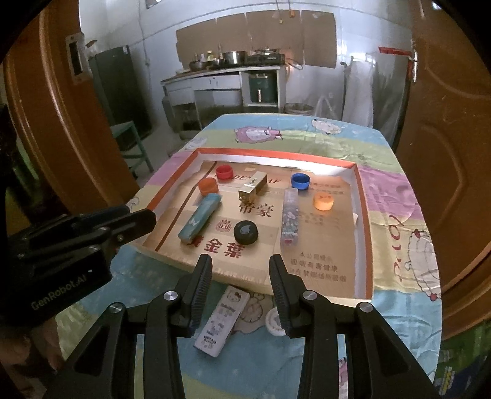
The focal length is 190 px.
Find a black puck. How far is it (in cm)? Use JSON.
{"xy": [246, 233], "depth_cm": 22.5}
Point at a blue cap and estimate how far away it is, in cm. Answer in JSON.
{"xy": [300, 182], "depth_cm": 28.7}
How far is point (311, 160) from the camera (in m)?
0.297
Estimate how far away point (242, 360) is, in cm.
13.8
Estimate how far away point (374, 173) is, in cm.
30.0
